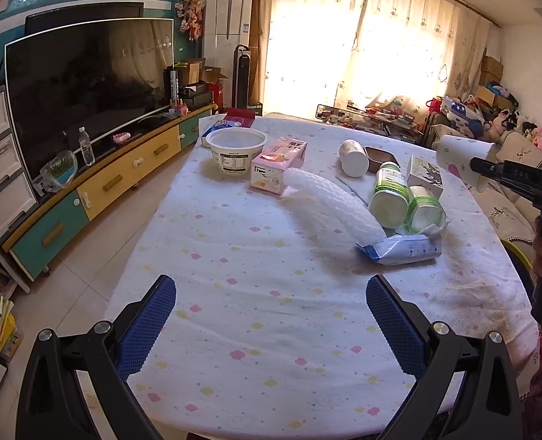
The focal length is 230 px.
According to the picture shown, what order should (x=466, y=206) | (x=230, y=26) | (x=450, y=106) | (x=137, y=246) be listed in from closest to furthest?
(x=137, y=246)
(x=466, y=206)
(x=450, y=106)
(x=230, y=26)

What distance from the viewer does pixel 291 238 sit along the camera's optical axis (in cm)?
26.4

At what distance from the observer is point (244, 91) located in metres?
2.241

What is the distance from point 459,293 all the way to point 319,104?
289.5cm

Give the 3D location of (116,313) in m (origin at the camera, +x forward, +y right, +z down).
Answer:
(0.175, -0.147, 0.091)

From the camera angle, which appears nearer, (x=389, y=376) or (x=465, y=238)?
(x=389, y=376)

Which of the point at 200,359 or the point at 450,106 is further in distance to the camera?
the point at 450,106

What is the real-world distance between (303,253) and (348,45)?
290.1 centimetres

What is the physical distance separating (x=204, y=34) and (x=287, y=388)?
9.189 ft

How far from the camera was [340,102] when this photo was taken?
100.87 inches

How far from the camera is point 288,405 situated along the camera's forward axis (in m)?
0.134

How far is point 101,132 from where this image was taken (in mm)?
1224

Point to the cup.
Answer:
[459, 158]

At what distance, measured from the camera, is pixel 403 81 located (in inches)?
83.14

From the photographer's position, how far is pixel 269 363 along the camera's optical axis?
0.160 m

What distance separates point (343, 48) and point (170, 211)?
2895 mm

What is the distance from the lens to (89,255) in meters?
1.032

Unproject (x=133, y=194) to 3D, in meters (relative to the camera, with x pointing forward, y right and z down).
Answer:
(1.450, -0.977, -0.181)
